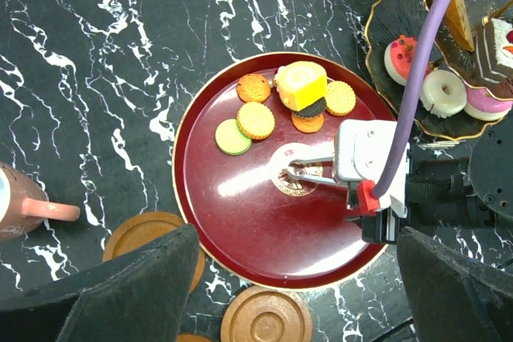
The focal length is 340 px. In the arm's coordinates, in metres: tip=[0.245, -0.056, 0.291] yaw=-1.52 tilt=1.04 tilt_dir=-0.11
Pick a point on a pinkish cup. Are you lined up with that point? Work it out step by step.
Pinkish cup: at (14, 205)
Spot straight below the gripper: (241, 235)
Offset right in the image ≈ -0.198 m
Offset up in the image ≈ 0.024 m
Image right, in the arm's axes = (cos(yaw), sin(yaw)) = (cos(-1.52), sin(-1.52)) = (0.051, -0.999)
Image up, in the arm's axes = (-sin(yaw), cos(yaw)) = (0.999, 0.051)
Move = offset right · image right + offset up · image up = -0.198 · (0.051, -0.999) + 0.024 · (0.999, 0.051) = (0.014, 0.199) m
Goal = tip + move = (0.245, -0.056) + (0.014, 0.199) = (0.259, 0.143) m
Length of the move = √(0.014² + 0.199²) = 0.199 m
Lined up (within 0.02 m)? 0.199 ≥ 0.02, so no
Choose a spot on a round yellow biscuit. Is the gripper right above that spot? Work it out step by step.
Round yellow biscuit: at (256, 120)
Spot straight below the gripper: (241, 235)
Offset right in the image ≈ 0.013 m
Offset up in the image ≈ 0.141 m
Image right, in the arm's axes = (cos(yaw), sin(yaw)) = (cos(-1.52), sin(-1.52)) = (0.051, -0.999)
Image up, in the arm's axes = (-sin(yaw), cos(yaw)) = (0.999, 0.051)
Move = offset right · image right + offset up · image up = 0.013 · (0.051, -0.999) + 0.141 · (0.999, 0.051) = (0.142, -0.006) m
Goal = tip + move = (0.245, -0.056) + (0.142, -0.006) = (0.387, -0.062) m
Length of the move = √(0.142² + (-0.006)²) = 0.142 m
Lined up (within 0.02 m)? 0.142 ≥ 0.02, so no
